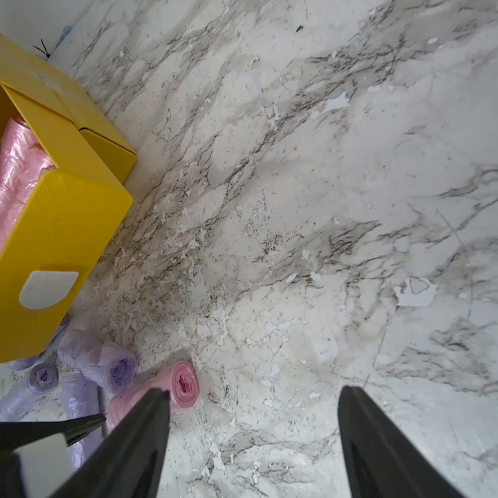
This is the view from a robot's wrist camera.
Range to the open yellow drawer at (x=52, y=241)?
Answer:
Around 20.4 cm
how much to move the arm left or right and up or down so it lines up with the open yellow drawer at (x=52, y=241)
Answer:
Left by 14.3 cm / up by 0.0 cm
